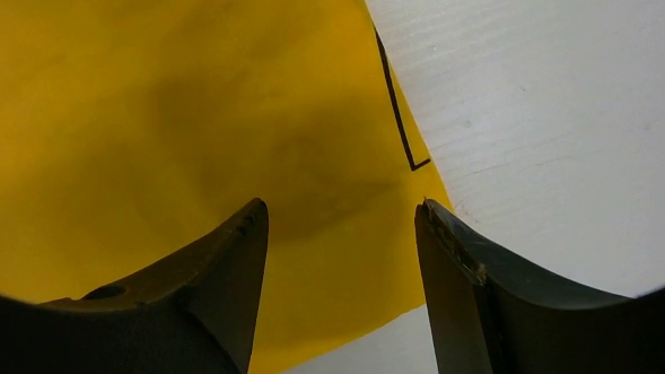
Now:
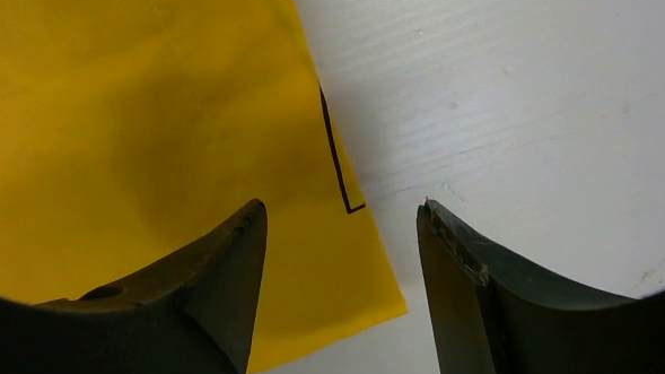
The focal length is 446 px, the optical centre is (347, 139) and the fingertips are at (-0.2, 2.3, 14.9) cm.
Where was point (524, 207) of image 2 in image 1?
[542, 226]
